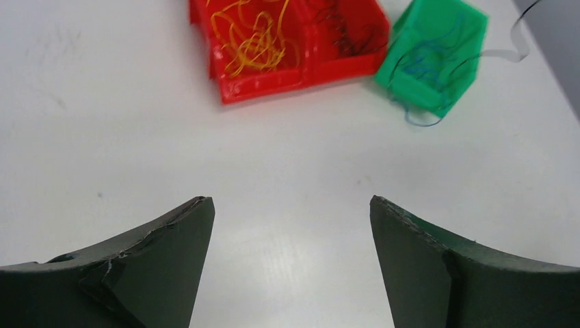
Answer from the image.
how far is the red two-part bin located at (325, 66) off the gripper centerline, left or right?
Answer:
right by 41 mm
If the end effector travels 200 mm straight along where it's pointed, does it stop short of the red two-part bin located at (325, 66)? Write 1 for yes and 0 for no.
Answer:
1
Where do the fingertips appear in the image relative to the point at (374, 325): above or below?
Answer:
above
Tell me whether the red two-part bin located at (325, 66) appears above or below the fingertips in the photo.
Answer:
above
